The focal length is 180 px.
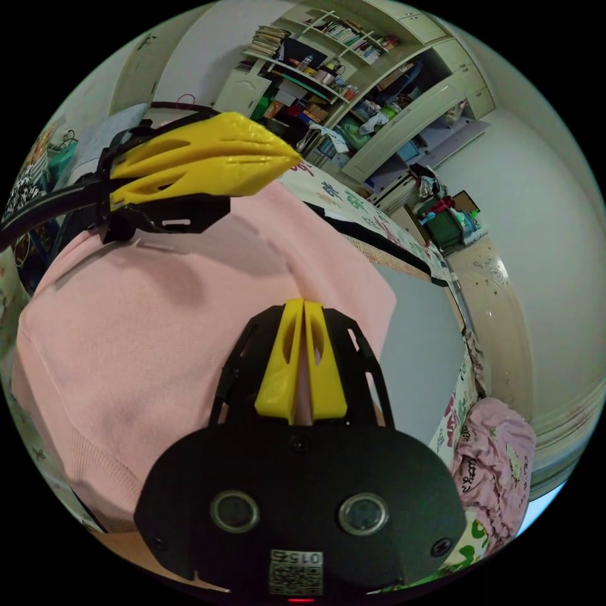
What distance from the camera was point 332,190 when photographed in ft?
1.92

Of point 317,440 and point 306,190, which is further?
point 306,190

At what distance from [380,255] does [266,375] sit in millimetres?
584

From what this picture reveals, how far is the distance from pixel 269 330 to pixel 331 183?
2.467ft

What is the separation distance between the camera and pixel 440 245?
6.106ft

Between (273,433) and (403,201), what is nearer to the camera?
(273,433)

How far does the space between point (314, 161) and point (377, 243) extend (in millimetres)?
2438

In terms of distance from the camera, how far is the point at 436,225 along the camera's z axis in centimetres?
178.5

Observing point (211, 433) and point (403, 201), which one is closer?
point (211, 433)

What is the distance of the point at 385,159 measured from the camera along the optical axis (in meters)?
2.15

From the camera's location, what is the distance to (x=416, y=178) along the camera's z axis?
179.7 cm

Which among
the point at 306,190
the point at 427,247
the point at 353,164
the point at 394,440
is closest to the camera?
the point at 394,440

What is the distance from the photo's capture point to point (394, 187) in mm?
2143

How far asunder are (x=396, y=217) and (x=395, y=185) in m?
0.66

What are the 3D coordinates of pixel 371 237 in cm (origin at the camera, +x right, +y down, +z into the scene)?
(23.4, -23.7, 55.3)

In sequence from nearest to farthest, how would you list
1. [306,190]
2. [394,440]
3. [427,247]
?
[394,440] < [306,190] < [427,247]

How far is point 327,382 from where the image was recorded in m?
0.07

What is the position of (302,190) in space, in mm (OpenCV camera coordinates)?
(-1, -332, 449)

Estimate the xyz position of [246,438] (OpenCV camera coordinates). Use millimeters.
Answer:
(-18, 41, 45)

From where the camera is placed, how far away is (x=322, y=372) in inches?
2.87

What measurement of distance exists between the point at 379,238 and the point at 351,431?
664 millimetres

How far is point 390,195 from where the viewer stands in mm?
2186

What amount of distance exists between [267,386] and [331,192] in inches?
26.37
